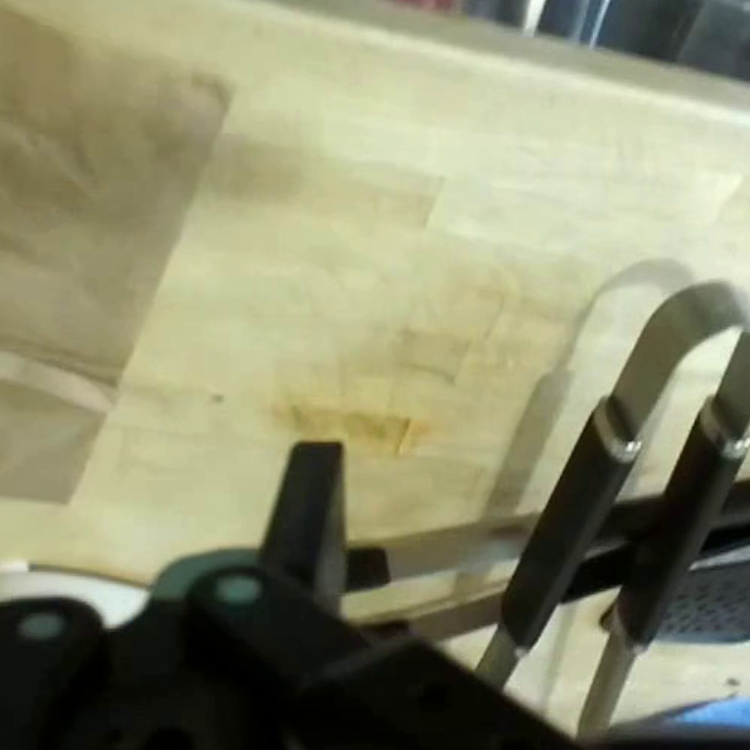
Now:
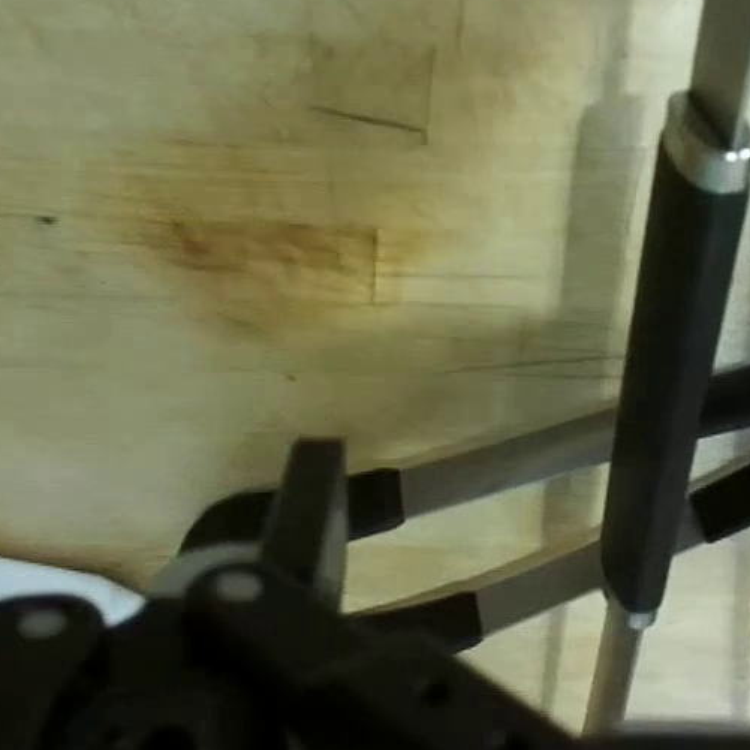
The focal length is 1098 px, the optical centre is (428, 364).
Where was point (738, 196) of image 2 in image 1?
[630, 462]
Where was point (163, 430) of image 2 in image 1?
[241, 513]
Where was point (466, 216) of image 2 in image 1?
[463, 419]
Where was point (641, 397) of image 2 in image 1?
[552, 538]
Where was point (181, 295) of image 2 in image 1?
[283, 443]
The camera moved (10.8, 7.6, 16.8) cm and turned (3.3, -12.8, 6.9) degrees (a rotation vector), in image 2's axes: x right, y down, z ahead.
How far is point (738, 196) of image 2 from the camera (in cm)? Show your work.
Same point in image 1: (630, 462)
Lens distortion: small
Corrected for the turn = (630, 462) rotated by (-3.3, 12.8, -6.9) degrees = (916, 493)
Disparity in y = 493 - 196 = 297 px
Pixels from centre = 493 - 364 = 129 px
Depth = (focal length * move down - pixels from centre * move ahead) / disparity = (1098 * 7.6 - 129 * 16.8) / 297 = (8344.8 - 2167.2) / 297 = 6177.6 / 297 = 20.8 cm
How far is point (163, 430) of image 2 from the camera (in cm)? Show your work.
Same point in image 1: (241, 513)
Lens distortion: small
Corrected for the turn = (241, 513) rotated by (-3.3, 12.8, -6.9) degrees = (510, 583)
Disparity in x = 510 - 163 = 347 px
Pixels from centre = 510 - 428 = 82 px
Depth = (focal length * move right - pixels from centre * move ahead) / disparity = (1098 * 10.8 - 82 * 16.8) / 347 = (11858.4 - 1377.6) / 347 = 10480.8 / 347 = 30.2 cm
